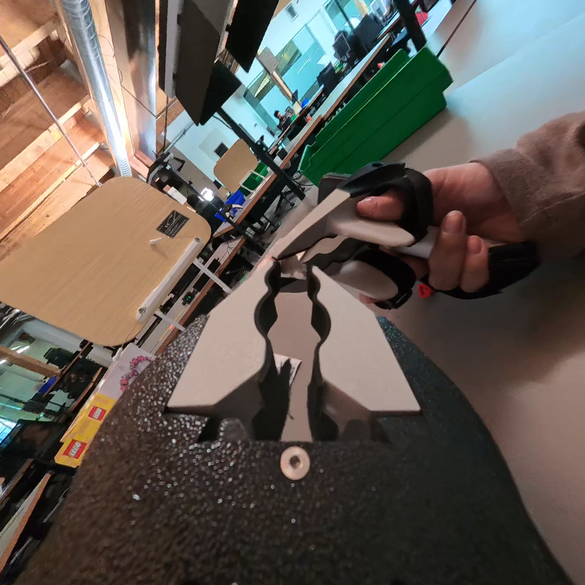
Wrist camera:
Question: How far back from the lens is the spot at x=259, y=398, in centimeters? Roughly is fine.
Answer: The spot at x=259, y=398 sits about 7 centimeters away.

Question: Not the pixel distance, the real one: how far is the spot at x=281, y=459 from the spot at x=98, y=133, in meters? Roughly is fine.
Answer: Just about 6.40 meters.

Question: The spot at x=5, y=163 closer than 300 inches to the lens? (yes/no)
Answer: yes

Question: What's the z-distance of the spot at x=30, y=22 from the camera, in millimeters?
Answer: The depth is 2301 millimeters.

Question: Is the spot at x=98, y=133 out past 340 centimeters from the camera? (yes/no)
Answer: yes

